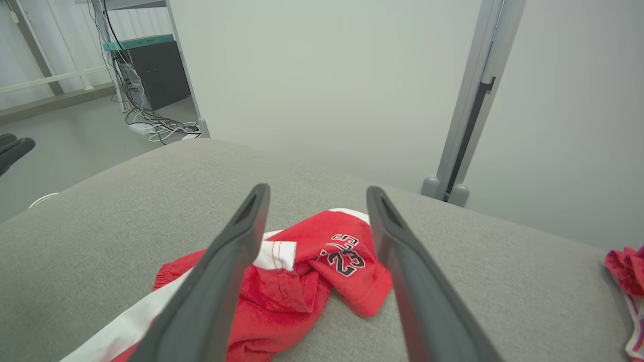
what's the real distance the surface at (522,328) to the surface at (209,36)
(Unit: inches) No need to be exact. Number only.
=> 41
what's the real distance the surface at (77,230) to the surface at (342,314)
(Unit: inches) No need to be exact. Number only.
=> 16
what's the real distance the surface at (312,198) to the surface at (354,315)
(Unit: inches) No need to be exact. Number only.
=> 7
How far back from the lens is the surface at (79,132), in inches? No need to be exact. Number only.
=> 70
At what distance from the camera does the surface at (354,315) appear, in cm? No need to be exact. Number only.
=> 23
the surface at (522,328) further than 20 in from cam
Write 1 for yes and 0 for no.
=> 0
